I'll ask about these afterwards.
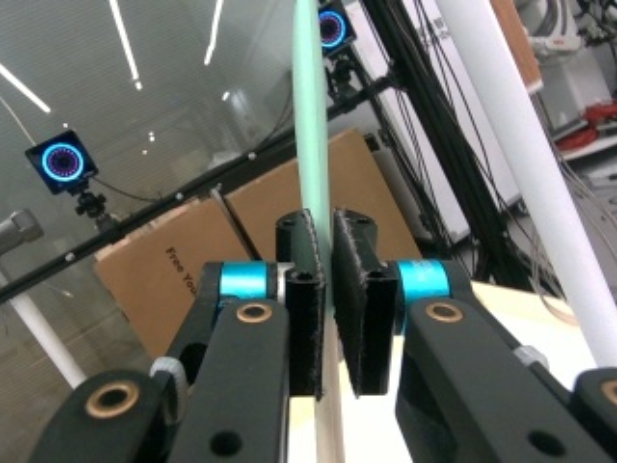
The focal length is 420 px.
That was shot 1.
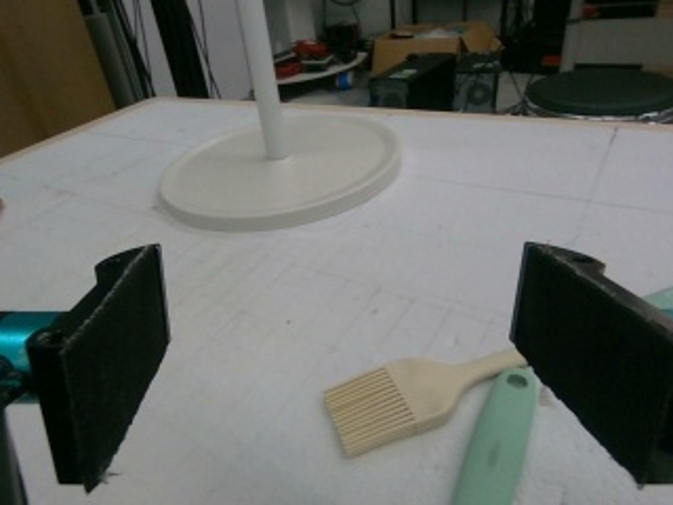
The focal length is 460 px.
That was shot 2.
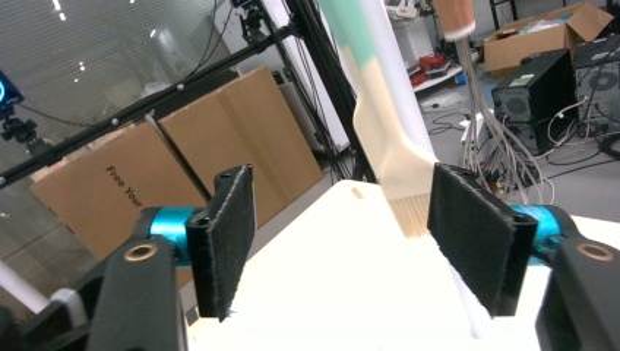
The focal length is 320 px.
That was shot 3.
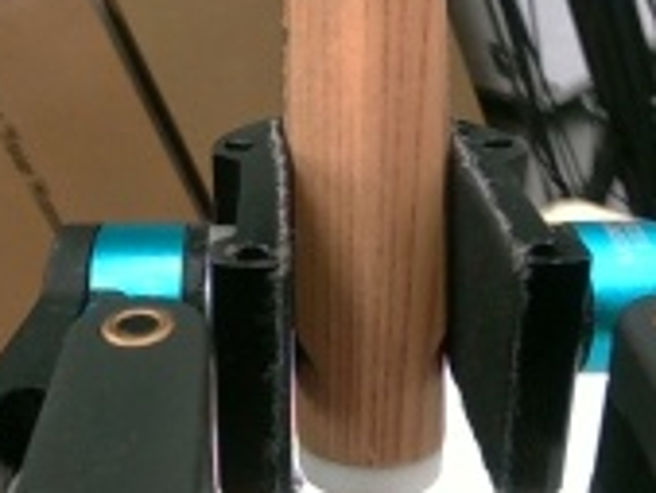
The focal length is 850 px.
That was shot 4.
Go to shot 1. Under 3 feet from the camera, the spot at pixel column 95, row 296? no
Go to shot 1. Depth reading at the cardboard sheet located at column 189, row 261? roughly 6.3 feet
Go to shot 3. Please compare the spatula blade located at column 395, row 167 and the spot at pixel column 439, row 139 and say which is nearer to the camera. the spatula blade located at column 395, row 167
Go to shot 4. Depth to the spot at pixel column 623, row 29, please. roughly 4.6 feet
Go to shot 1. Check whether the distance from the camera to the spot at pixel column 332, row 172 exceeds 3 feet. yes
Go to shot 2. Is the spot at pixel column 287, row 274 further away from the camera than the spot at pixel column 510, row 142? no
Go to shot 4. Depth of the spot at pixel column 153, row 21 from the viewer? roughly 6.2 feet
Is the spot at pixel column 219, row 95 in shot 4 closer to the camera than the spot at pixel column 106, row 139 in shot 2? no
